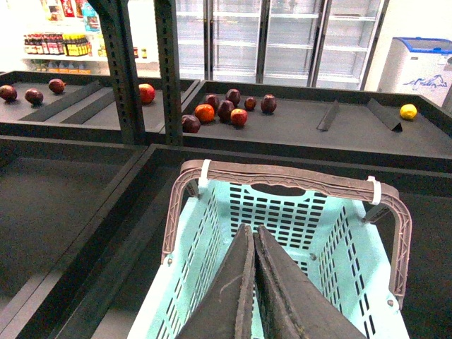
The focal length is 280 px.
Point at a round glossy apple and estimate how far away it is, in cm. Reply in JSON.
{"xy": [239, 116], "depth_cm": 121.0}
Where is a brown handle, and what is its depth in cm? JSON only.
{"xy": [234, 173], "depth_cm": 35.0}
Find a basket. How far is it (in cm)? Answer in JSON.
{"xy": [320, 226], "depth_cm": 57.2}
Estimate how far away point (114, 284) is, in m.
0.537
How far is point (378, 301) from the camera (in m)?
0.338
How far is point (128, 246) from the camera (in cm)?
61.7
